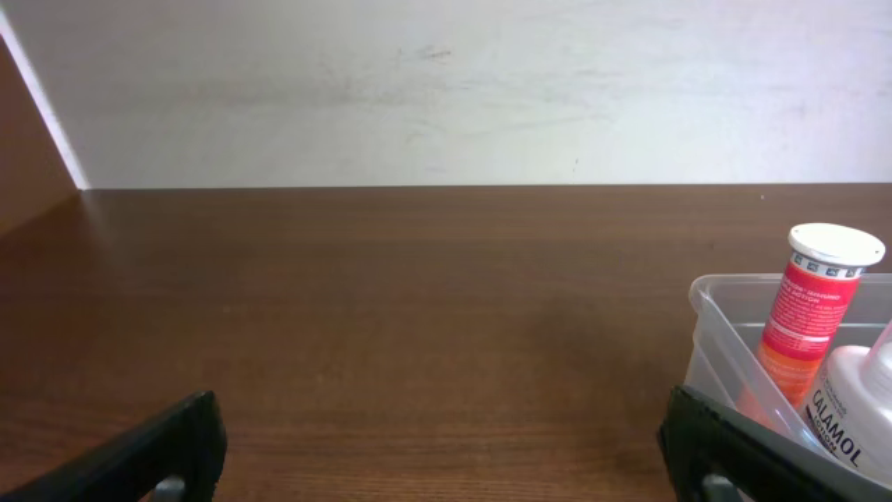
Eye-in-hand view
(1) The white bottle: left or right of the hand?
Solution: right
(2) Determine the axial distance between the fingertips and the white bottle.
Solution: 0.073 m
